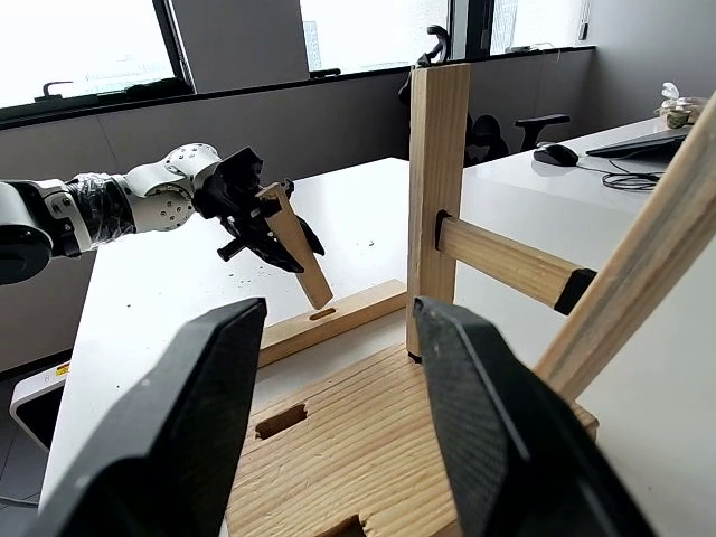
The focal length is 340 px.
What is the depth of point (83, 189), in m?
0.318
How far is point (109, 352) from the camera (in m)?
0.372
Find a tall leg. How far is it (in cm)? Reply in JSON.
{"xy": [441, 88], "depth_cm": 20.8}
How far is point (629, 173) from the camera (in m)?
0.662
